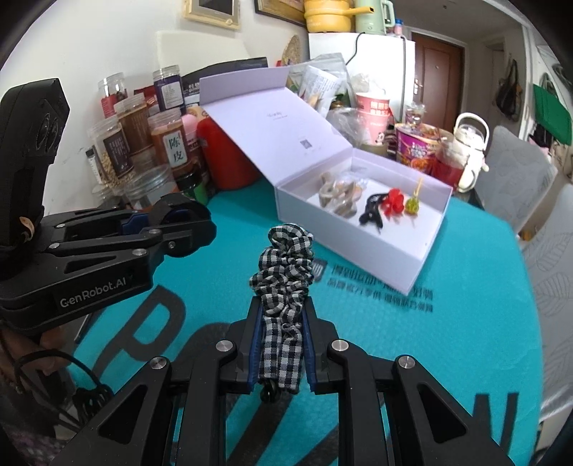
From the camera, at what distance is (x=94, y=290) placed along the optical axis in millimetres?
61

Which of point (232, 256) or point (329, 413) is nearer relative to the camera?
point (329, 413)

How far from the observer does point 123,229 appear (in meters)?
0.125

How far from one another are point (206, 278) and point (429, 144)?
1.774 feet

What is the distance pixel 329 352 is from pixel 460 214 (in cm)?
42.2

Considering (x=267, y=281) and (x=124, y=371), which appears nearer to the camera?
(x=267, y=281)

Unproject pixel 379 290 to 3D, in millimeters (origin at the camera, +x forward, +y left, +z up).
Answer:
(241, -117, -54)

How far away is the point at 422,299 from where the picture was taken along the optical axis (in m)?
0.222

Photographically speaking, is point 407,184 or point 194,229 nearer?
point 194,229

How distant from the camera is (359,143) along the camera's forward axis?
0.447m

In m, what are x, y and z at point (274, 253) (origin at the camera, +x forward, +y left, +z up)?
(0.122, 0.004, -0.005)

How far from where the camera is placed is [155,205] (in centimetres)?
13.2

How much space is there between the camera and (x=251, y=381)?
6.5 cm

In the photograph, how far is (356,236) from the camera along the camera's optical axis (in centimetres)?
24.8

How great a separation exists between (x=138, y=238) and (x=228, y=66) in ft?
1.539

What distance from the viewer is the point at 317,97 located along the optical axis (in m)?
0.445

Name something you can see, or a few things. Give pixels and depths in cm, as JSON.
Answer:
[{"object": "red flower clip", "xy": [394, 200], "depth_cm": 31.9}, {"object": "green pick", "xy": [411, 204], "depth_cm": 31.7}, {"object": "box", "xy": [343, 244], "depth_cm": 27.1}, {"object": "black clip", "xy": [372, 213], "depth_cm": 31.4}, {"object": "black-and-white checked scrunchie clip", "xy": [282, 265], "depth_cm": 12.0}]

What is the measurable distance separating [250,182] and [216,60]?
1.399 feet
